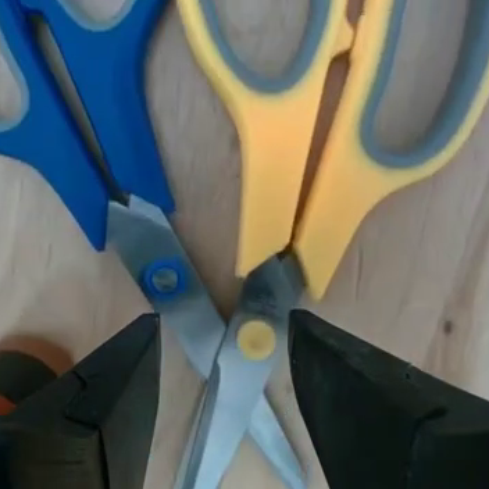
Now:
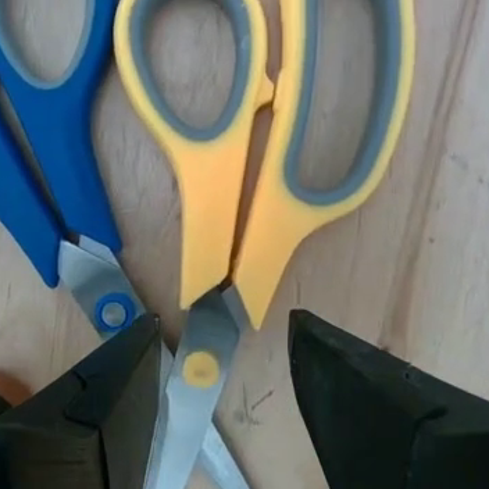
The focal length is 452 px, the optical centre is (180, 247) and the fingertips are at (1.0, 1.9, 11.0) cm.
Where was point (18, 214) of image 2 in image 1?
[63, 170]
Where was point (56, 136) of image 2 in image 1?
[106, 87]
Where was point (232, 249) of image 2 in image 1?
[296, 213]
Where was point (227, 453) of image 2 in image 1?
[276, 424]
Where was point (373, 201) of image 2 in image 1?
[453, 165]
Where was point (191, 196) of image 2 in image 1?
[253, 153]
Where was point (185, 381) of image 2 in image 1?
[239, 352]
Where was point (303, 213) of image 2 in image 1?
[376, 176]
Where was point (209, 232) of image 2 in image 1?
[271, 194]
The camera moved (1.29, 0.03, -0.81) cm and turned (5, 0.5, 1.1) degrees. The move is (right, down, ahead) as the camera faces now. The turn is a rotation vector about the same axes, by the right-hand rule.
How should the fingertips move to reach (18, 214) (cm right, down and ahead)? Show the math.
In image 1: (63, 170)
Lens distortion: small
Without the rotation = (63, 170) rotated by (-5, -0.5, -1.1) degrees = (59, 212)
Parallax in x = 59 - 18 = 41 px
Pixels from centre = 59 - 180 = -121 px
Depth = (focal length * move right - pixels from centre * move ahead) / parallax = (452 * 1.29 - (-121) * (-0.81)) / 41 = (583.08 - 98.01) / 41 = 485.07 / 41 = 11.8 cm
Right of the camera = (x - centre x) * depth / focal length = (18 - 180) * 11.8 / 452 = -4.2 cm
Down from the camera = (y - centre y) * depth / focal length = (214 - 247) * 11.8 / 452 = -0.9 cm
From the fingertips = (right, down, depth) - fingertips = (-4.2, -0.9, 11.8) - (1.0, 1.9, 11.0) = (-5.2, -2.8, 0.8) cm
Between the fingers? no
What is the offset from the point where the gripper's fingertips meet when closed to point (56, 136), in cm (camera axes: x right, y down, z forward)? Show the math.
In image 1: (106, 87)
Lens distortion: small
Without the rotation = (106, 87) rotated by (-5, -0.5, -1.1) degrees = (101, 131)
Parallax in x = 101 - 56 = 45 px
Pixels from centre = 101 - 180 = -79 px
Depth = (focal length * move right - pixels from centre * move ahead) / parallax = (452 * 1.29 - (-79) * (-0.81)) / 45 = (583.08 - 63.99) / 45 = 519.09 / 45 = 11.5 cm
Right of the camera = (x - centre x) * depth / focal length = (56 - 180) * 11.5 / 452 = -3.2 cm
Down from the camera = (y - centre y) * depth / focal length = (136 - 247) * 11.5 / 452 = -2.8 cm
From the fingertips = (right, down, depth) - fingertips = (-3.2, -2.8, 11.5) - (1.0, 1.9, 11.0) = (-4.2, -4.7, 0.5) cm
Between the fingers? no
